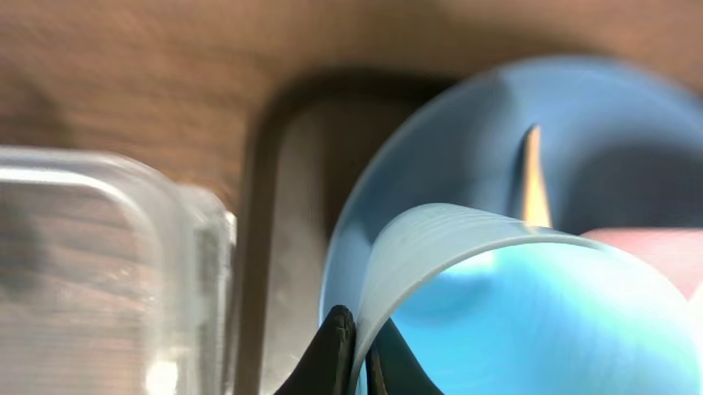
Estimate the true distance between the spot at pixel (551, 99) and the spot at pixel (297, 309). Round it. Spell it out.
sixteen centimetres
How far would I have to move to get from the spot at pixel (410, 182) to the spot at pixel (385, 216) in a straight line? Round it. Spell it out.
two centimetres
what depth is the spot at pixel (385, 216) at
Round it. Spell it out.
sixteen centimetres
